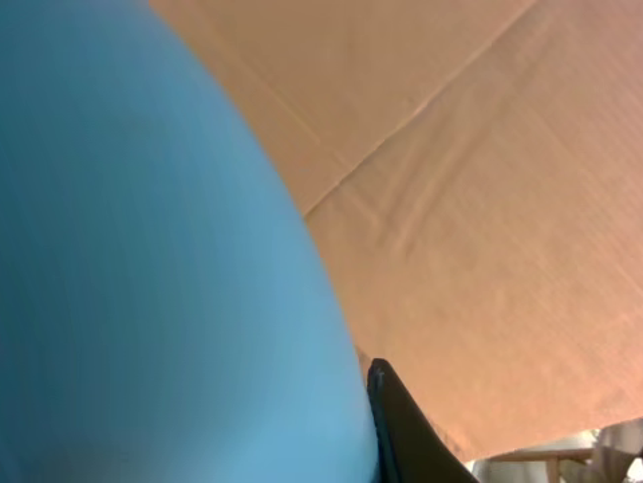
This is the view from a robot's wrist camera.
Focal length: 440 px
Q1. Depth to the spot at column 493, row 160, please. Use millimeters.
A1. 386 mm

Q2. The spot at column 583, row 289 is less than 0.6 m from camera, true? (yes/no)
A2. Yes

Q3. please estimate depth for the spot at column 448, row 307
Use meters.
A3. 0.479 m

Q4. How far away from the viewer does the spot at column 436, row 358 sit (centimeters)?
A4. 52.1 cm

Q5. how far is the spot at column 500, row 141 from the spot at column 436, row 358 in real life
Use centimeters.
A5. 27.0 cm

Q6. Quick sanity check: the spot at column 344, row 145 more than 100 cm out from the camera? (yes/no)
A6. No

